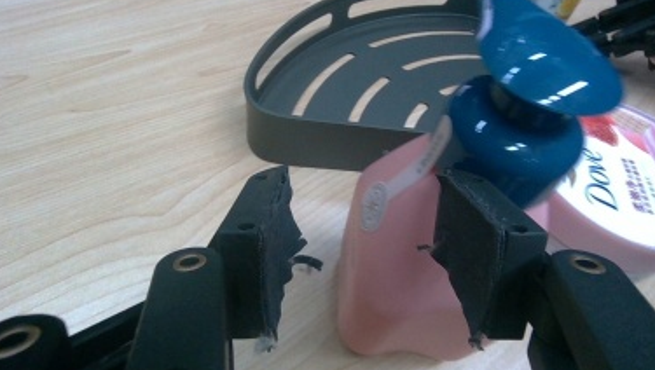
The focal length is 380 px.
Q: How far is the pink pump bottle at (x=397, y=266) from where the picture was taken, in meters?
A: Maybe 0.126 m.
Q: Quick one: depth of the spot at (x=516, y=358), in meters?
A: Its depth is about 0.188 m.
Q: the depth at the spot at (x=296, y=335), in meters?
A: 0.184 m from the camera.
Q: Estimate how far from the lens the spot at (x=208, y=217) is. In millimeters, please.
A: 222 mm from the camera.
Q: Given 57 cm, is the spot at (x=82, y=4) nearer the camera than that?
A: Yep
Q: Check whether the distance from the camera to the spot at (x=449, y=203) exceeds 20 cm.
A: Nope
